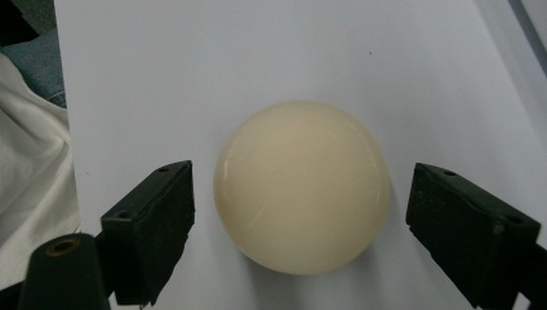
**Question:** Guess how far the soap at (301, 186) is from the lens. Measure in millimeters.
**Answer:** 95 millimeters

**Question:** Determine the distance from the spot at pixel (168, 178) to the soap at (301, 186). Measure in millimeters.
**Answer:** 42 millimeters

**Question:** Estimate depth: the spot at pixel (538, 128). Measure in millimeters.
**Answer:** 131 millimeters

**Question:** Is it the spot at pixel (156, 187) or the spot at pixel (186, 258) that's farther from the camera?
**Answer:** The spot at pixel (186, 258)

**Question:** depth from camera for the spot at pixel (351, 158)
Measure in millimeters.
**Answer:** 97 millimeters

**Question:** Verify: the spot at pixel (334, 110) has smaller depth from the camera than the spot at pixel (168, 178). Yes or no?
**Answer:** No

